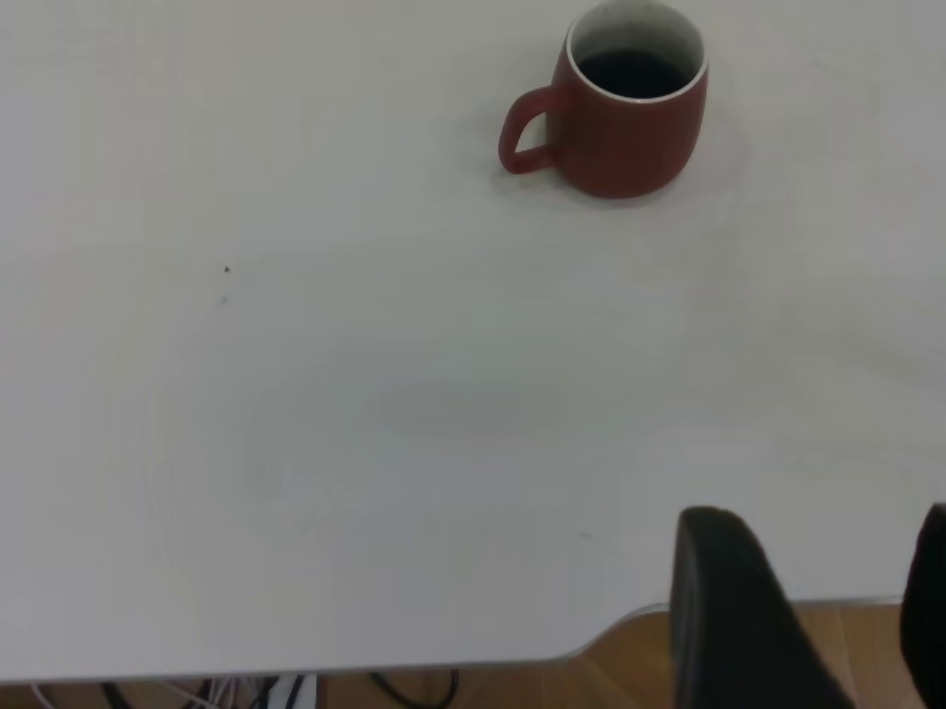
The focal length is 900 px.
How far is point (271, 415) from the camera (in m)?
0.499
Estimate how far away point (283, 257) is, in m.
0.542
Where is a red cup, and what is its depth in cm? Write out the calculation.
Pixel: (627, 111)
Edge pixels: (554, 78), (701, 120)
Apparent span = sqrt((701 - 554)**2 + (120 - 78)**2) = 153 px
Actual span ~ 8.8 cm
Depth = focal length * actual span / apparent span = 900 * 8.8 / 153 = 51.8 cm
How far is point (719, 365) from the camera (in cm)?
51.0
